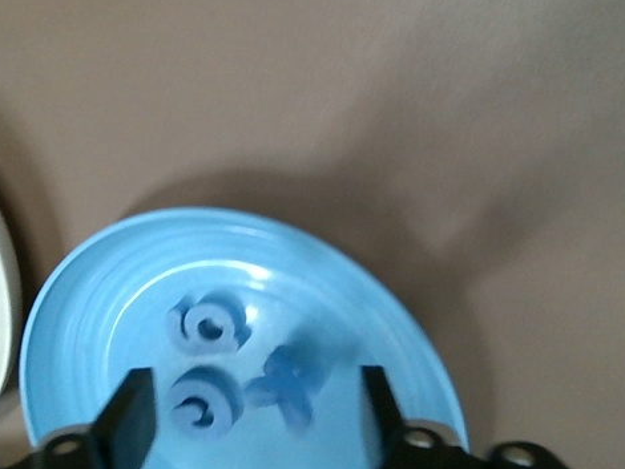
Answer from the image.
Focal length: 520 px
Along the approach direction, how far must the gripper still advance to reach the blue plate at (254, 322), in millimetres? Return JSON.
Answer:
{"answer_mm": 60}
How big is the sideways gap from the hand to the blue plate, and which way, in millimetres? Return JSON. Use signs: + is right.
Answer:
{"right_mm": -5}
